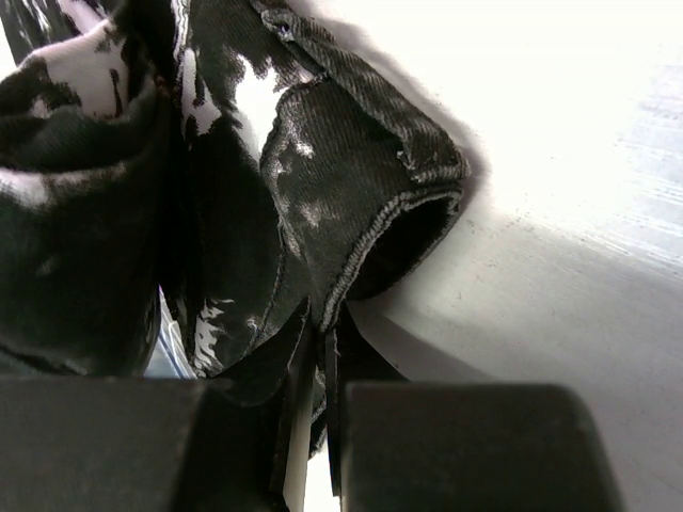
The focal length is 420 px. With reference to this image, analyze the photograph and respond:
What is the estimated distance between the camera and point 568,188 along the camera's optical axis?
0.248ft

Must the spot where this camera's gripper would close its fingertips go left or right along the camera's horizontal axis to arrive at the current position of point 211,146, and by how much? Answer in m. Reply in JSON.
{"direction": "left", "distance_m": 0.041}

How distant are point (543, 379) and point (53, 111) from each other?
0.155m

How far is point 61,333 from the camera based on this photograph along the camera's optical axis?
0.428ft

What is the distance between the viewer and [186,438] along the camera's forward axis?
0.103 ft

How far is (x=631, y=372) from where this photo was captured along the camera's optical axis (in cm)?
7.5

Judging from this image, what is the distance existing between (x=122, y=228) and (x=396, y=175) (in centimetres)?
10.3

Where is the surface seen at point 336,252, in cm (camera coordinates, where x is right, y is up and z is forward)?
(-0.1, 0.2, 10.1)

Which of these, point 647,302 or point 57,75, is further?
point 57,75

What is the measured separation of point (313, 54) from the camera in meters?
0.101

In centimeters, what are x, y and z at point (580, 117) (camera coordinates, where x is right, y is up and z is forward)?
(4.1, 2.5, 7.1)

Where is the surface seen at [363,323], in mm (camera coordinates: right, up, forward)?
(7, -21, 142)

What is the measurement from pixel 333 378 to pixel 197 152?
4.50 inches

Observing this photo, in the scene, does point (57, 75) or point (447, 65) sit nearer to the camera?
point (447, 65)

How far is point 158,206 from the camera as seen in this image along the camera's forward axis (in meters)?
0.161

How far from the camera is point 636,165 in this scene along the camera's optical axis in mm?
66

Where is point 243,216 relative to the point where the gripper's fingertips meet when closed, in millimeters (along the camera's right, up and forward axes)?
(-29, 33, 2)

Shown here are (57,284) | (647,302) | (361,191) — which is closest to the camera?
(647,302)

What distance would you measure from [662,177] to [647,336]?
0.027 m

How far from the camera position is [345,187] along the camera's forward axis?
96 mm

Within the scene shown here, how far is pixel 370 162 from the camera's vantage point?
0.091 metres

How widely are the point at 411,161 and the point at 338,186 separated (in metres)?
0.019

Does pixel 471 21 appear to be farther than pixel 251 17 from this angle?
No

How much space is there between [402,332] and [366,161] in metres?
0.057

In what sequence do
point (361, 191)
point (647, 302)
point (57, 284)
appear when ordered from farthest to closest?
point (57, 284)
point (361, 191)
point (647, 302)

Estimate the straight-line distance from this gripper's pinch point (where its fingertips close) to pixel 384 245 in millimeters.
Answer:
48

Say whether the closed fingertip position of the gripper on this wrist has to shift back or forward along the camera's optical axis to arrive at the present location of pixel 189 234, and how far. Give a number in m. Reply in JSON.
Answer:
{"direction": "forward", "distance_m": 0.033}
